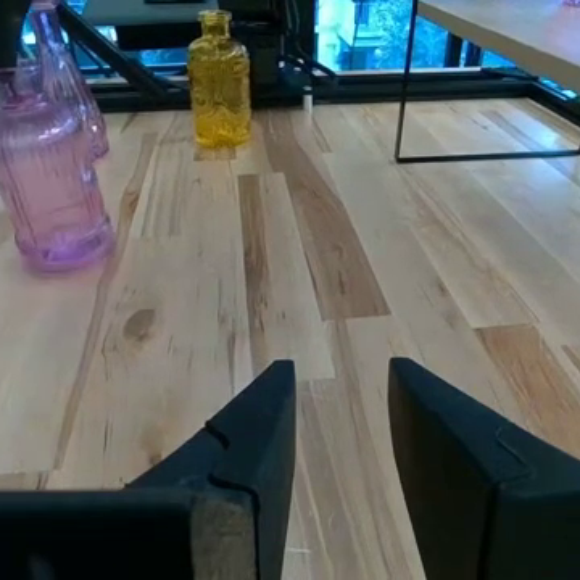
[request] Should someone push the pink vase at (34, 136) rightward, as the camera sees it, to bring it within the gripper's reach?
[reply] yes
[request] To slide the pink vase to the horizontal centre of the photo, which way should it move, left or right?
[reply] right
